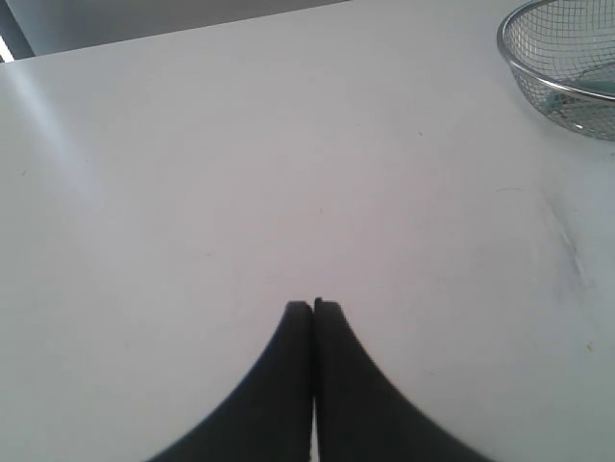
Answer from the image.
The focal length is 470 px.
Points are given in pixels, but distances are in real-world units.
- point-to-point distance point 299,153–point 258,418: 34.4 cm
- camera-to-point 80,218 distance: 37.2 cm
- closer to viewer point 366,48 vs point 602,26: point 602,26
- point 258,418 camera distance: 6.9 cm
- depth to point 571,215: 31.2 cm
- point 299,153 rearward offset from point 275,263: 9.4 cm
